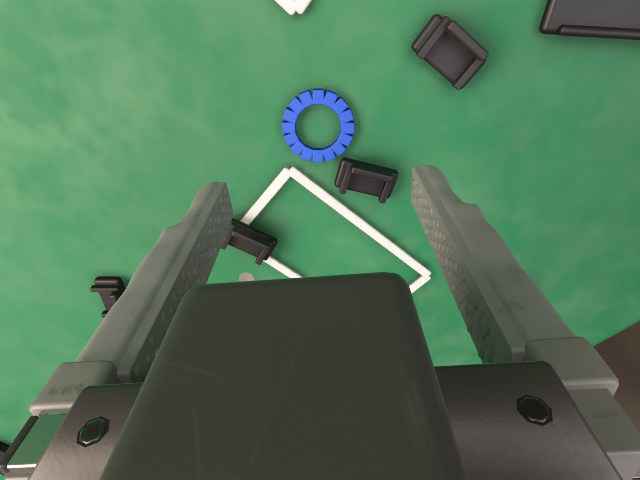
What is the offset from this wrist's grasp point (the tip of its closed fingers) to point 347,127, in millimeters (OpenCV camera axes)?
(20, -58, 99)

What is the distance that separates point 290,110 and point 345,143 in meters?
0.045

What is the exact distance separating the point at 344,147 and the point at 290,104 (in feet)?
0.161

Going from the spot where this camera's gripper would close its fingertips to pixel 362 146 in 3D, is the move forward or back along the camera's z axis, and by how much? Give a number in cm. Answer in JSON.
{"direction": "forward", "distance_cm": 11.2}

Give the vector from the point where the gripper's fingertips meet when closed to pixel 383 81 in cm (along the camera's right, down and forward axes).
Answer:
(4.3, -8.6, 8.7)

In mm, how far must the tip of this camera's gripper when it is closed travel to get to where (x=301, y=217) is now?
147

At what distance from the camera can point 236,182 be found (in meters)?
0.296

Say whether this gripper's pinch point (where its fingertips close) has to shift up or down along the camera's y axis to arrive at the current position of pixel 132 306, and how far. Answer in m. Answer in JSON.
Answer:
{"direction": "down", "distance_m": 0.039}

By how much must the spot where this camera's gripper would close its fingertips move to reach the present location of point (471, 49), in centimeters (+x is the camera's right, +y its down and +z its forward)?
(9.1, -9.3, 5.8)

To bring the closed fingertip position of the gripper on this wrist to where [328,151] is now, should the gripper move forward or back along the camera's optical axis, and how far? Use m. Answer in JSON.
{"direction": "forward", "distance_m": 0.108}

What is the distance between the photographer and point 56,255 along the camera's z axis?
336 millimetres

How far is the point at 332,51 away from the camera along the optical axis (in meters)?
0.245

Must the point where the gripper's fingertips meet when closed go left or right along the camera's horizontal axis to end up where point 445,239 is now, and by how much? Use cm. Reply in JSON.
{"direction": "right", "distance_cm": 4.0}

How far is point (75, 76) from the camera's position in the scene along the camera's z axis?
0.254 meters

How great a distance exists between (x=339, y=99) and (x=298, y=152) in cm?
4.8

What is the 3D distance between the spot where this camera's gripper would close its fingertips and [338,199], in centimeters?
13.8

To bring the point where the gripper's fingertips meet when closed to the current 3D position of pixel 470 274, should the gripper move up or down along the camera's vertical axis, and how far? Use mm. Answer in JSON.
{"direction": "down", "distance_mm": 31}

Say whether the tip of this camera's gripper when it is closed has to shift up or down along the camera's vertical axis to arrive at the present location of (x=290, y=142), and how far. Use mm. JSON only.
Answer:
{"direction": "up", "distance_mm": 49}

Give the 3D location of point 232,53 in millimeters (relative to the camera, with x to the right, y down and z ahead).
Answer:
(-58, -123, 246)

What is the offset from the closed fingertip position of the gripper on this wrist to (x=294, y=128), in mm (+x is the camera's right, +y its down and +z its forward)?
(-18, -58, 99)
